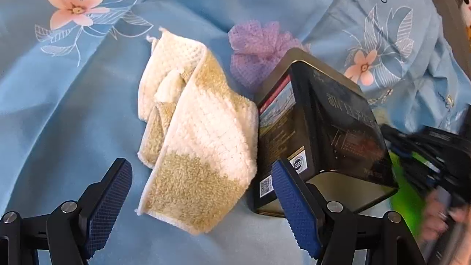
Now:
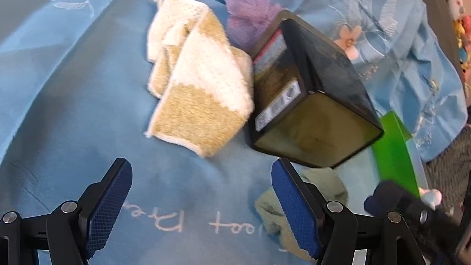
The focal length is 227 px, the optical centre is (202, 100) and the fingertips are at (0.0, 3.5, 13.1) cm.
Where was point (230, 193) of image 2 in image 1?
[227, 264]
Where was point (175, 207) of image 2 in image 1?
out of view
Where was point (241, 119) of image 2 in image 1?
[241, 188]
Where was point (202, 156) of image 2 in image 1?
[197, 234]
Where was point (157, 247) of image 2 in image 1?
out of view
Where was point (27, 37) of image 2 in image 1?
[11, 93]
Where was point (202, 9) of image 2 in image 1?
[200, 50]
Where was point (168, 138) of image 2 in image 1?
[160, 216]
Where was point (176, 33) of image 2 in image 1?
[170, 85]
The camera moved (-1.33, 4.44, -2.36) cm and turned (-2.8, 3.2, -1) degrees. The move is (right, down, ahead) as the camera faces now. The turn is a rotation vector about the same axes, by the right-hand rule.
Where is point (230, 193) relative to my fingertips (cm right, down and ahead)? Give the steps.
In image 1: (227, 264)
Lens distortion: too large to triangulate
Depth: about 17.0 cm
Right of the camera: about 2.3 cm
Down from the camera: about 7.4 cm
Offset = (right, down, depth) - fingertips = (2.3, 7.4, 17.0) - (0.0, 3.5, 13.1) = (2.3, 3.9, 3.9) cm
Is that point where the fingertips would close? no
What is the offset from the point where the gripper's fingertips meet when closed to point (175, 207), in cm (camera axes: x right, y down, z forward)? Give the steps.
In image 1: out of view, so can't triangulate
Depth: about 14.5 cm
Right of the camera: about -1.9 cm
Down from the camera: about 7.4 cm
Offset = (right, down, depth) - fingertips = (-1.9, 7.4, 14.5) - (0.0, 3.5, 13.1) = (-1.9, 3.9, 1.4) cm
Is that point where the fingertips would close? no
